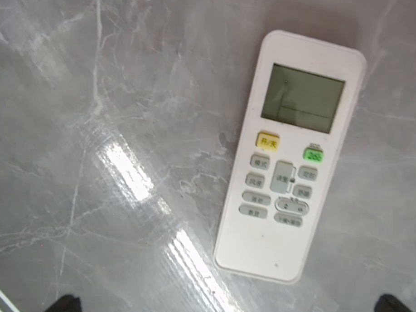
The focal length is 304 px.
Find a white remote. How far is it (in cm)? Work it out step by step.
Position in the image: (290, 154)
Opposite edges: (257, 278), (317, 39)
Size in pixels = √((317 - 257)² + (278 - 39)²) = 246 px
True size ≈ 13.1 cm
Distance = focal length · true size / size in pixels = 304 · 13.1 / 246 = 16.2 cm
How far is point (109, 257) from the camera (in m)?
0.20
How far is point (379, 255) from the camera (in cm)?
19.6
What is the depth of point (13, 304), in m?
0.21
